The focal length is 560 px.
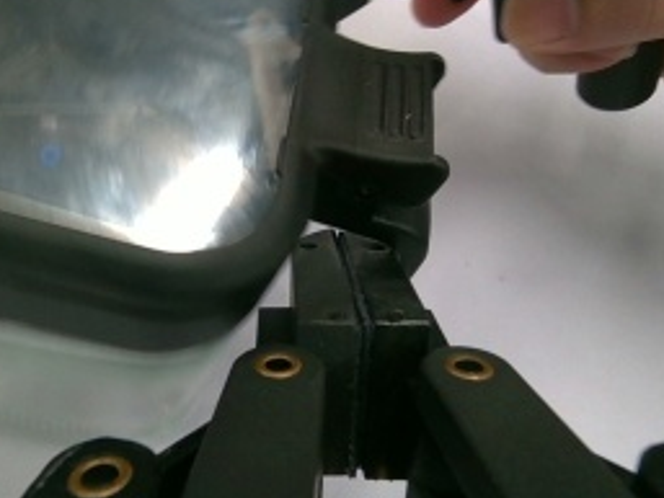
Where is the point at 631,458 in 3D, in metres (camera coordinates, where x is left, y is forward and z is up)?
(-0.091, 0.177, -0.064)

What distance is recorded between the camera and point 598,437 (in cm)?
17.6

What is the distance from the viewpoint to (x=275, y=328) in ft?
0.286

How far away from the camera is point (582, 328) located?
0.197 meters

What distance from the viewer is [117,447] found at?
59mm

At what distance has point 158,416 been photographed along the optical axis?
0.130m

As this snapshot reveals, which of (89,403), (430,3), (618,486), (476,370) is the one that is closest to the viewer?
(618,486)

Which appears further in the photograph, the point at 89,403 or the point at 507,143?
the point at 507,143

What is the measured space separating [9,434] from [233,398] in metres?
0.081

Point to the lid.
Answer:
[55, 117]

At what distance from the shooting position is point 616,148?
26.1cm

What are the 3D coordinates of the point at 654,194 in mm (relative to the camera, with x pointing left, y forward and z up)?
(-137, 253, 23)

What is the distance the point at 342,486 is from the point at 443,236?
0.092 meters

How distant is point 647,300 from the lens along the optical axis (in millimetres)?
217

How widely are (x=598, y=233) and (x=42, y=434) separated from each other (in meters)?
0.204

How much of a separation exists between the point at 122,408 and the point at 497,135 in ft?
0.584

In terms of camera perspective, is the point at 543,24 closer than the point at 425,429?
No

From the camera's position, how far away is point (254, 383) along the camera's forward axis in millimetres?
70
